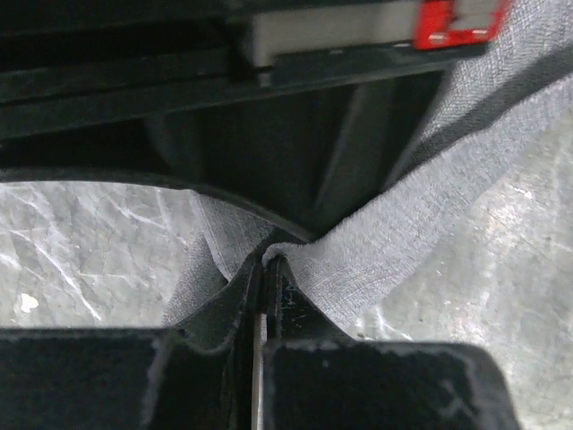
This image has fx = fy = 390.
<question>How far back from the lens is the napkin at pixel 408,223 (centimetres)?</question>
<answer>Roughly 14.0 cm.</answer>
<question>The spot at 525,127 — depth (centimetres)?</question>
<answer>The spot at 525,127 sits about 14.1 cm away.</answer>
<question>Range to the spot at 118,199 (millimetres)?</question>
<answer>193 mm from the camera.</answer>
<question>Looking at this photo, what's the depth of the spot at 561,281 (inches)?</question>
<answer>It's roughly 6.5 in from the lens.</answer>
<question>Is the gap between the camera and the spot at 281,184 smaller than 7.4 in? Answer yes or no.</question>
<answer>yes</answer>
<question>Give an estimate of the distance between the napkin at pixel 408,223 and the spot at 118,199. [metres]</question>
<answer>roughly 0.139 m</answer>
